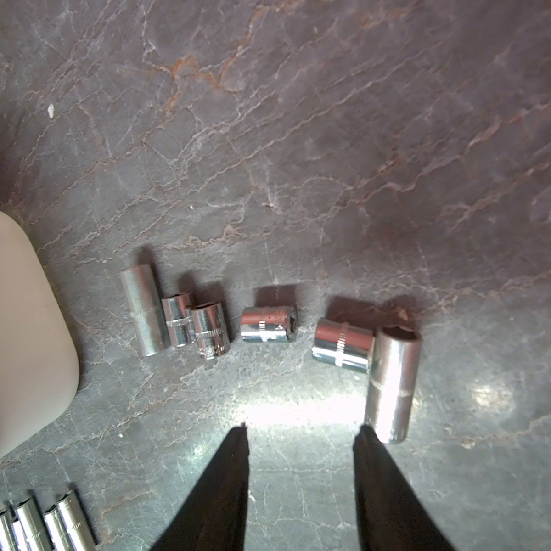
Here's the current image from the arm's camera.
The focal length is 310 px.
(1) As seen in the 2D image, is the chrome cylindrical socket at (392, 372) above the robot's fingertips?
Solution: Yes.
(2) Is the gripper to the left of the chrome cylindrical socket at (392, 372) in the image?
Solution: Yes
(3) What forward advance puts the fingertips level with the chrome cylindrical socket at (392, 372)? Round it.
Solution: 4 cm.
